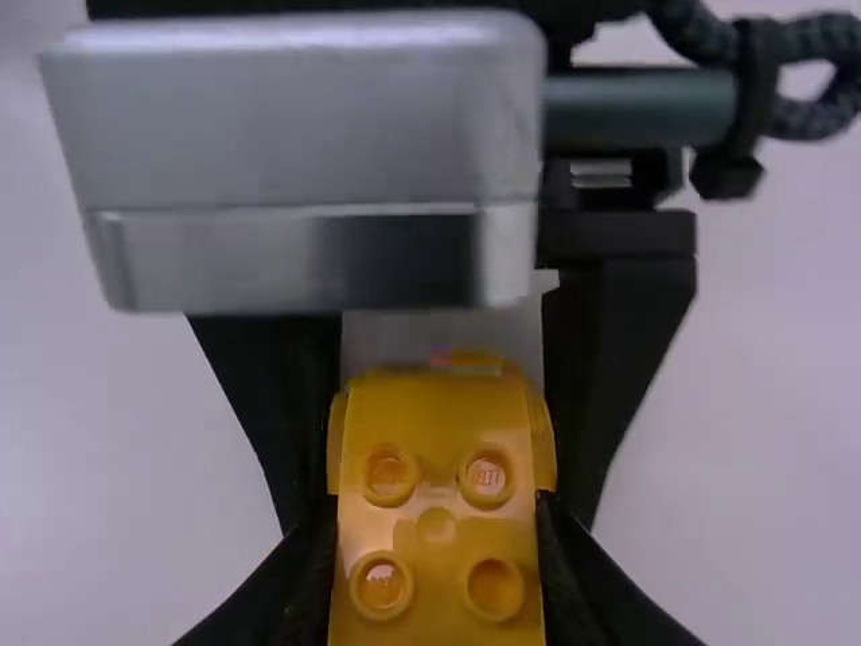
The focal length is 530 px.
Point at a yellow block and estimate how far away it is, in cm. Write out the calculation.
Pixel: (440, 447)
Endpoints: (339, 499), (533, 499)
Apparent size = 533 - 339 = 194 px
Actual size ≈ 3.1 cm
Distance from the camera = focal length × actual size / apparent size = 530 × 3.1 / 194 = 8.5 cm
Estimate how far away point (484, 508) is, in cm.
8.3
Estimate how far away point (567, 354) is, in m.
0.11
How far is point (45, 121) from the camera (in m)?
0.23
